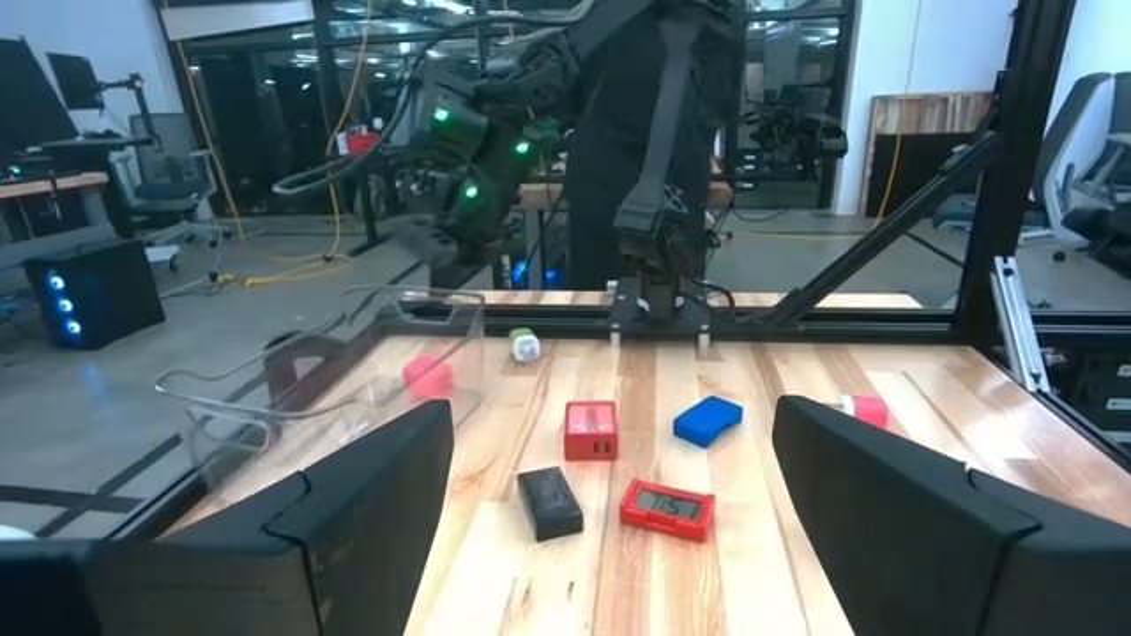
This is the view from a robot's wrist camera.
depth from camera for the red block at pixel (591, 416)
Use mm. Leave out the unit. 509
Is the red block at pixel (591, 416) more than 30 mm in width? yes
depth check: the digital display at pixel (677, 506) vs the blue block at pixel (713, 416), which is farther blue block
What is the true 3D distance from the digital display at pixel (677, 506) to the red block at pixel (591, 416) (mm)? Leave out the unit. 124
